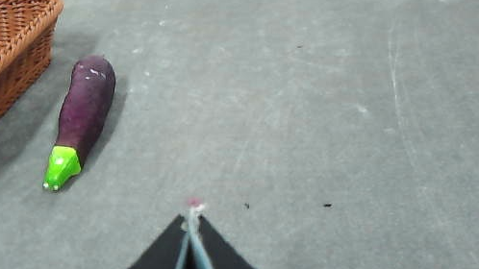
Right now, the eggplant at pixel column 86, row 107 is 9.5 inches from the gripper tips.
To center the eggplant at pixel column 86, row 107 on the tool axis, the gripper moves 3.5 inches left and 1.2 inches down.
